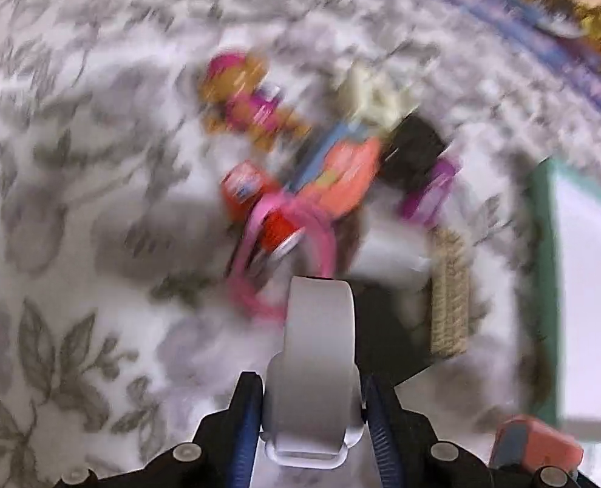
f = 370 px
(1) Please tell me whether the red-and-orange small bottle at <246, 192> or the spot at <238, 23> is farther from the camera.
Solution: spot at <238, 23>
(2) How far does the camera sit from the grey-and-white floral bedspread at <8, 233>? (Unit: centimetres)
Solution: 17.8
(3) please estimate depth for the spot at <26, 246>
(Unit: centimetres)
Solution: 17.8
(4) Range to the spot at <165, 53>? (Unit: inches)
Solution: 9.9
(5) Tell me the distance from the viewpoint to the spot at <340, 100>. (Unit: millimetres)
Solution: 264
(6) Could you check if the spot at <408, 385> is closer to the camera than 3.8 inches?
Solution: Nope.
